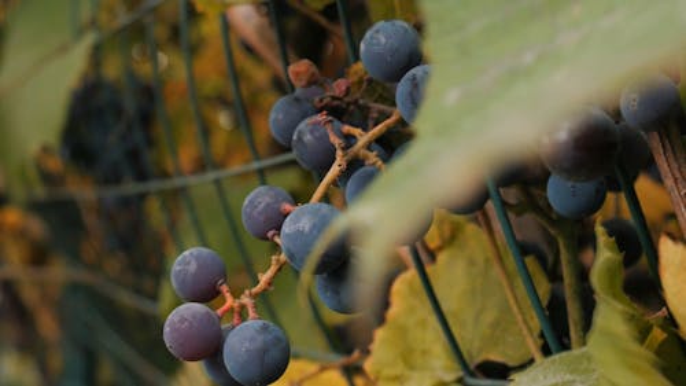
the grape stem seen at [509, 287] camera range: 15 inches.
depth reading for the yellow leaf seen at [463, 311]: 16 inches.
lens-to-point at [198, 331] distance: 12 inches.
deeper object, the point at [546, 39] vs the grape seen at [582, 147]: The grape seen at [582, 147].
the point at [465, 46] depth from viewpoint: 9 inches.
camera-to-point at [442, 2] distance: 9 inches.
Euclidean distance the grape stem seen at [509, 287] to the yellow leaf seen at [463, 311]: 1 inch.
